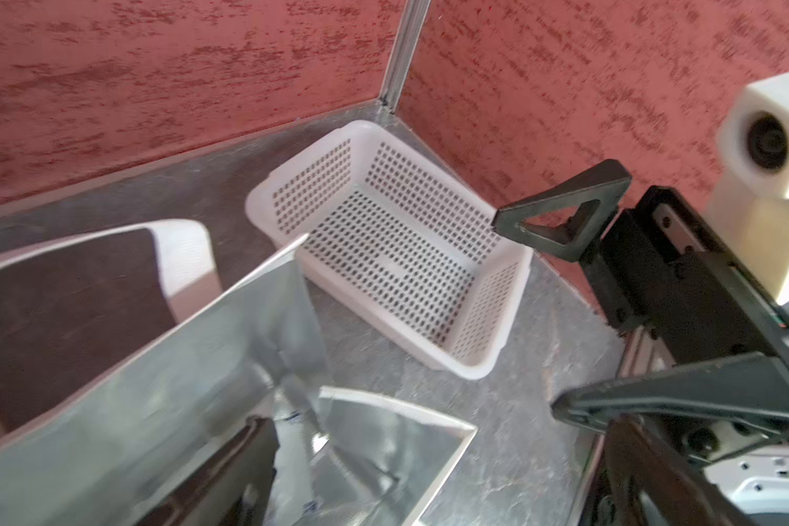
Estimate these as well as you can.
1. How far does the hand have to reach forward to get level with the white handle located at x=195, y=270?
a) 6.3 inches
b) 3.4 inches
b
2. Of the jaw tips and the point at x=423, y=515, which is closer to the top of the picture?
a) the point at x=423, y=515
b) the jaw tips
b
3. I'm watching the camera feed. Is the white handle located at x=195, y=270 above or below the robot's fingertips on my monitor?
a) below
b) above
b
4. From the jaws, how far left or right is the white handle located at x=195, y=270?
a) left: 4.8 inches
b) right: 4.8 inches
a
